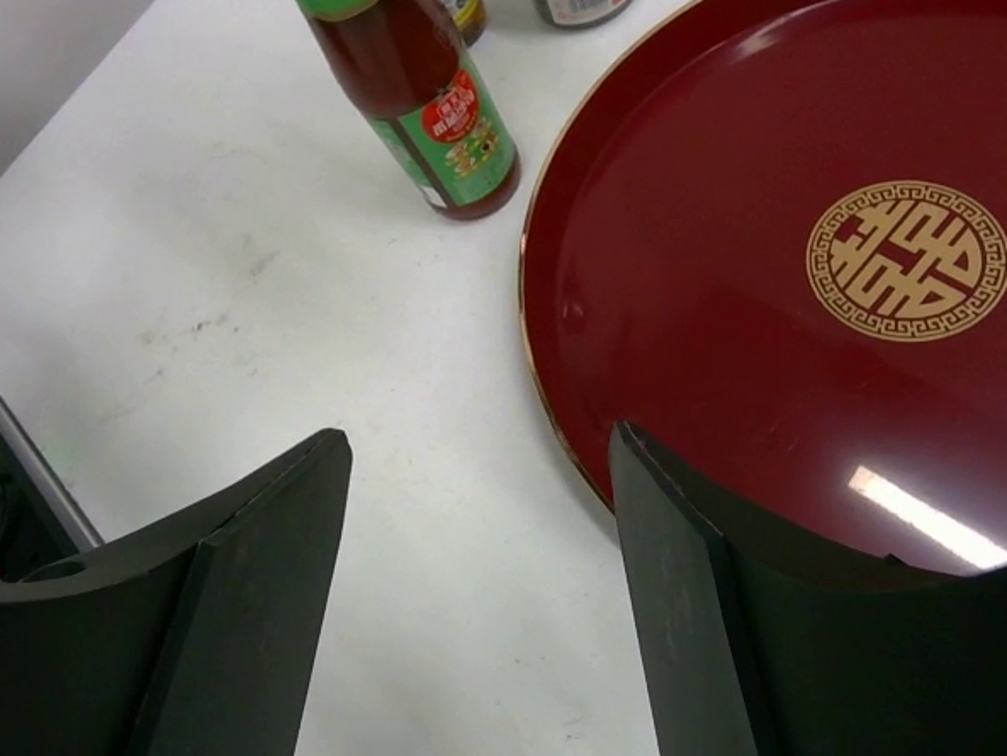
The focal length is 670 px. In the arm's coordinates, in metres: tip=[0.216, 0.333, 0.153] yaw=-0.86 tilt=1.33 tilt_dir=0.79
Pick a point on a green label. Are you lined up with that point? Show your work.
Green label: at (471, 155)
Where the gripper would land if lowered straight down: (602, 538)
Offset right in the picture: about -0.035 m
Offset up in the picture: about 0.161 m
Picture right, in the arm's axes = (cos(yaw), sin(yaw)) = (cos(-0.86), sin(-0.86)) = (0.652, -0.758)
Picture up, in the arm's axes = (-sin(yaw), cos(yaw)) = (0.758, 0.652)
Move = offset right * picture right + offset up * picture up = -0.035 * (0.652, -0.758) + 0.161 * (0.758, 0.652) = (0.099, 0.132) m
Target = tip + move = (0.216, 0.333) + (0.099, 0.132) = (0.315, 0.465) m
Distance to move = sqrt(0.099^2 + 0.132^2) = 0.165 m
Lined up (within 0.02 m)? 0.165 >= 0.02, so no
